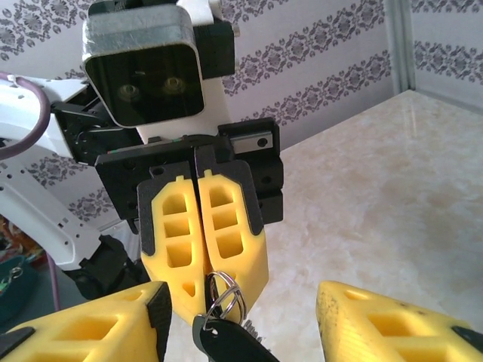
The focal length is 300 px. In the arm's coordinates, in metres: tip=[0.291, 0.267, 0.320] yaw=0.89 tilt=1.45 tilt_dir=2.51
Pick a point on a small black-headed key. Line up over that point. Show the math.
Small black-headed key: pixel (225, 341)
Going straight down, the gripper lands: below the image
Gap right in the image: about -0.013 m
Gap up in the image: about -0.003 m
Image right, in the arm's axes = (cos(yaw), sin(yaw)) = (cos(0.89), sin(0.89)) = (0.629, 0.777)
Image up, in the arm's axes = (-sin(yaw), cos(yaw)) = (-0.777, 0.629)
Move = gap right * image right + gap up * image up = -0.013 * (0.629, 0.777) + (-0.003) * (-0.777, 0.629) = (-0.006, -0.012) m
Target = tip + move = (0.291, 0.267) + (-0.006, -0.012) = (0.285, 0.255) m
Length of the move = sqrt((-0.006)^2 + (-0.012)^2) = 0.013 m
Lined up before moving (within 0.02 m)? 0.013 < 0.02, so yes
